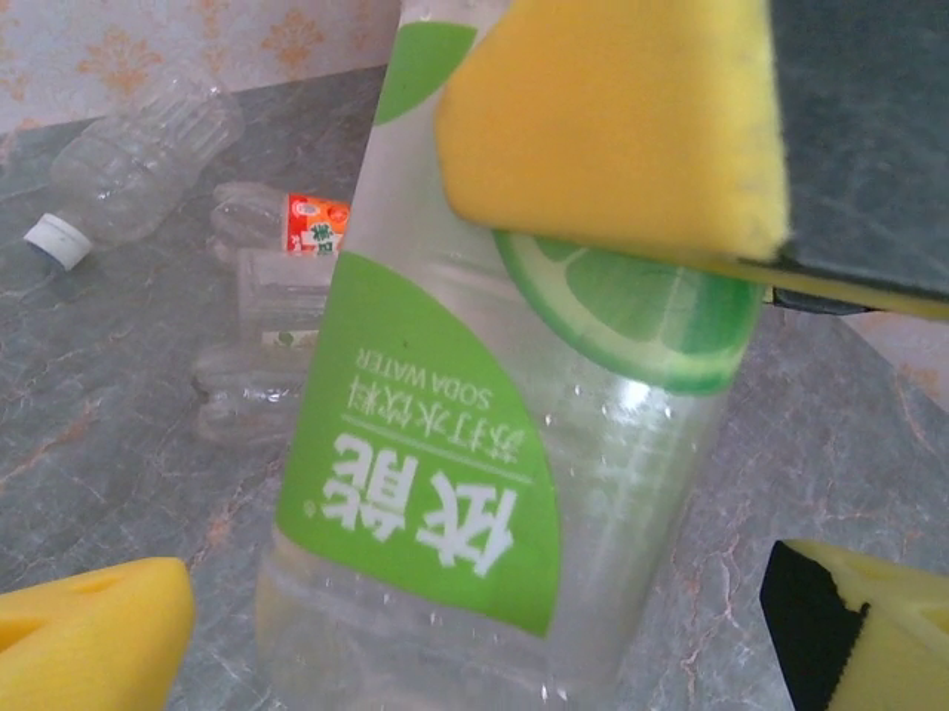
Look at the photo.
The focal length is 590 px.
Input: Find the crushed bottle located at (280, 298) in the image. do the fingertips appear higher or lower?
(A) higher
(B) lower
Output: (B) lower
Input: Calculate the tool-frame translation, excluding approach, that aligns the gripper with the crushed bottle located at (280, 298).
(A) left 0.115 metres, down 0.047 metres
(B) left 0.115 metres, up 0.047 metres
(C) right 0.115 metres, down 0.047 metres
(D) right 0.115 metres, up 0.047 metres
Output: (A) left 0.115 metres, down 0.047 metres
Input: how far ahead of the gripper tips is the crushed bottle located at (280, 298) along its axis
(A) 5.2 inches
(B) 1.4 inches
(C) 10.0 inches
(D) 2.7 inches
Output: (C) 10.0 inches
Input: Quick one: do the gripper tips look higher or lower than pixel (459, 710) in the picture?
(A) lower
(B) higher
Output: (B) higher
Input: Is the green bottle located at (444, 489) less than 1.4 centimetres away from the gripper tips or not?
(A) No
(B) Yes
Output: (A) No
